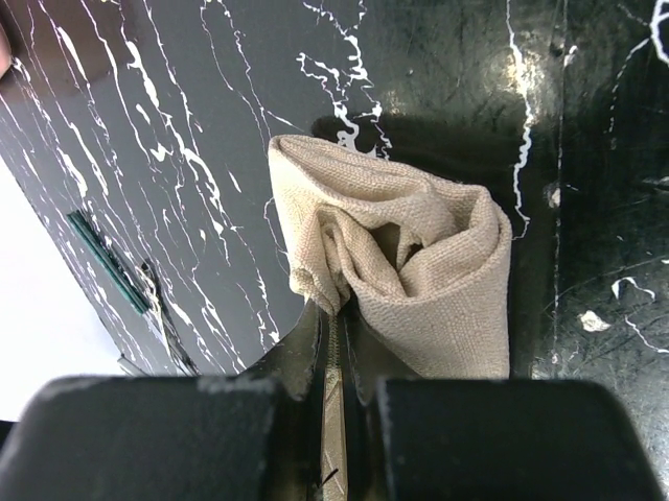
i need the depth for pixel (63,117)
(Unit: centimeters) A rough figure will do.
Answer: 28 centimeters
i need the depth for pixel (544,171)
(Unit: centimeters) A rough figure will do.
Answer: 9 centimeters
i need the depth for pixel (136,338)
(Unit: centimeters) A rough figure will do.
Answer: 48 centimeters
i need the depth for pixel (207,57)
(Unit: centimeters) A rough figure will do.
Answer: 15 centimeters
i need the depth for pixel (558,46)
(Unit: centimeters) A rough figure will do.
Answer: 8 centimeters
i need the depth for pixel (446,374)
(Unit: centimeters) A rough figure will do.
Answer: 12 centimeters
